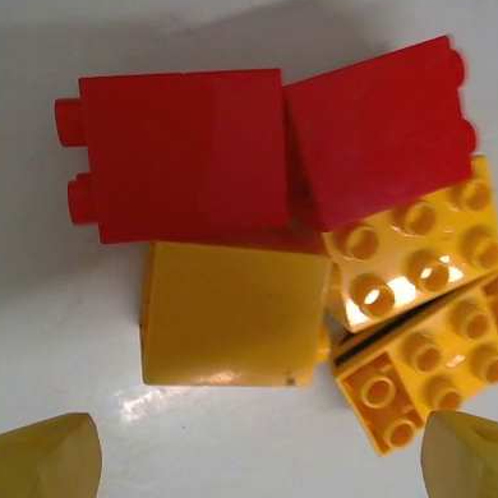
Input: If the camera image is displayed rotated a half-turn, which side, right or left, would the yellow lego near <230, 316> be on relative to the red lego near <381, 137>? Return JSON.
Output: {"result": "right"}
Input: Suppose a hand passes sideways just in front of the lens, blocking the red lego near <381, 137> earlier than the yellow lego near <230, 316>. From which side, right or left, did it enter? Return JSON.
Output: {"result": "right"}
Input: If you rotated this photo by 180 degrees, would the yellow lego near <230, 316> be the lower of the two, compared with the red lego near <381, 137>? Return JSON.
Output: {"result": "no"}
